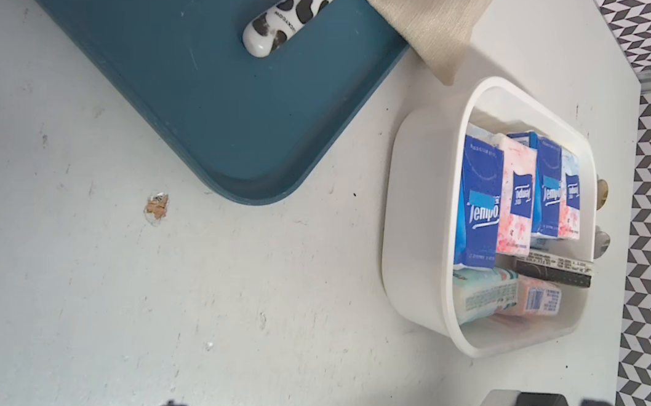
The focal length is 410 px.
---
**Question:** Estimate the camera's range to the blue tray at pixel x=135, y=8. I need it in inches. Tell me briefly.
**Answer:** Looks like 6.9 inches.

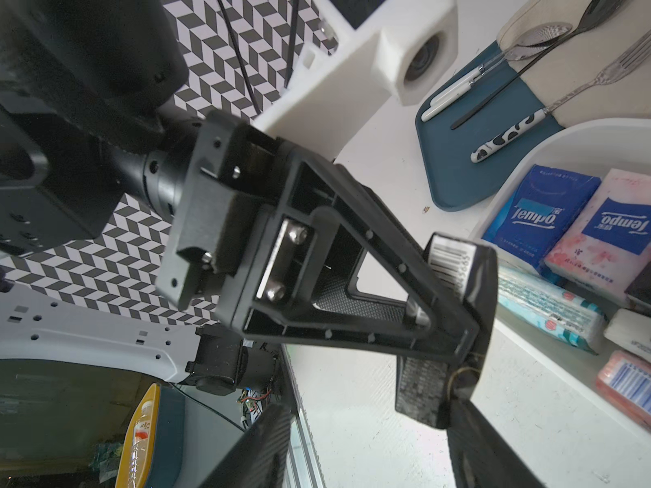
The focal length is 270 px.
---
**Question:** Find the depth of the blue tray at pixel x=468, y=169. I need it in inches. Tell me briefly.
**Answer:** Around 12.7 inches.

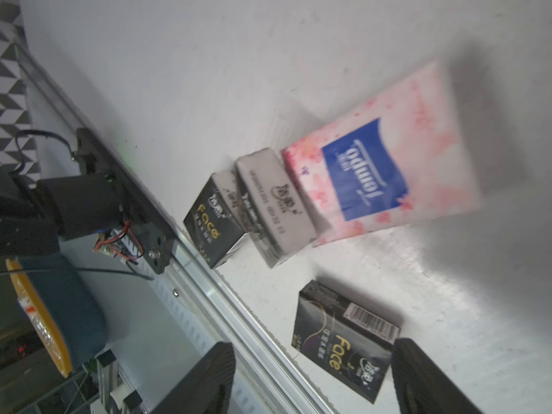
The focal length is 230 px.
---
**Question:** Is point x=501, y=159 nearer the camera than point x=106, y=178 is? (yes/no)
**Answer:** yes

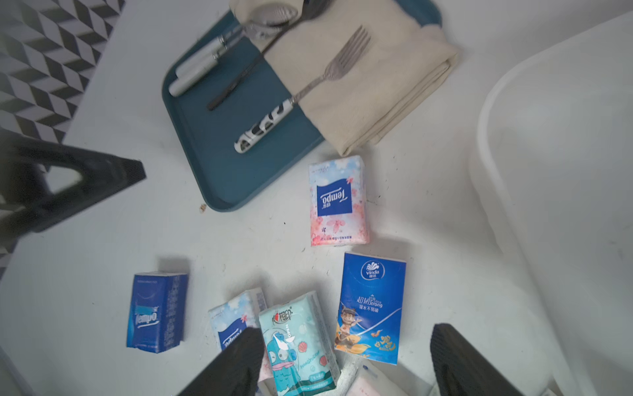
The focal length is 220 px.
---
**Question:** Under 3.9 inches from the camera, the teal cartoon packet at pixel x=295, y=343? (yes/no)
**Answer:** no

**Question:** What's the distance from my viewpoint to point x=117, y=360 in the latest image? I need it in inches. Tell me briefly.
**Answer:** 10.9 inches from the camera.

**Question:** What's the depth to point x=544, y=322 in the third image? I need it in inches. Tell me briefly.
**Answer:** Maybe 3.4 inches.

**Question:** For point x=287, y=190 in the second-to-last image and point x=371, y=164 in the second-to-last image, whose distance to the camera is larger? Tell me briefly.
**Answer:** Point x=287, y=190 in the second-to-last image is further away.

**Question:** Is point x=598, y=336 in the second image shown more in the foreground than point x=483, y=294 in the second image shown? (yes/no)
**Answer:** no

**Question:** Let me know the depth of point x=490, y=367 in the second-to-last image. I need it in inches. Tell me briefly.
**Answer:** Roughly 4.0 inches.

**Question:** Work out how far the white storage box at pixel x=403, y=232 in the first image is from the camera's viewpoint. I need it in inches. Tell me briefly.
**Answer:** Roughly 10.4 inches.

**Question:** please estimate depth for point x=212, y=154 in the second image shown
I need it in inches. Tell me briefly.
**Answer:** That's 3.6 inches.

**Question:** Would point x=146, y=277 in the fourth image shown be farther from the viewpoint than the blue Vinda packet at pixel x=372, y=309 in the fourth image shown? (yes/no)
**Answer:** yes

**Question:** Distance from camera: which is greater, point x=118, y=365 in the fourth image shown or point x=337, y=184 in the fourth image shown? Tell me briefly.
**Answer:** Looks like point x=118, y=365 in the fourth image shown.

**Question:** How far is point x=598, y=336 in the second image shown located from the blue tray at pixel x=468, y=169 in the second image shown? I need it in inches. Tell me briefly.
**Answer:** About 8.5 inches, straight-line.

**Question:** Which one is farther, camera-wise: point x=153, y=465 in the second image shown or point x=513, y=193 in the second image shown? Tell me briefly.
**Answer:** Point x=153, y=465 in the second image shown is the farther one.

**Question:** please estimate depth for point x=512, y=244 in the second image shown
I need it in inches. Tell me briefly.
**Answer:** 8.0 inches.

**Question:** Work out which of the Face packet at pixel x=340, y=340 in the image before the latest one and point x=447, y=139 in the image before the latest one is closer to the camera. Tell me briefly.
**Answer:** Point x=447, y=139 in the image before the latest one is closer to the camera.

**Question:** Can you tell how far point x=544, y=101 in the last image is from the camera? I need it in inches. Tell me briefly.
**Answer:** The depth is 7.3 inches.

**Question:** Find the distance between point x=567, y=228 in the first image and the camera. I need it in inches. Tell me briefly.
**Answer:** Looks like 14.3 inches.

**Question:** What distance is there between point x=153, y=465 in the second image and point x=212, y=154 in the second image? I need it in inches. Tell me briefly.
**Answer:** About 25.2 inches.

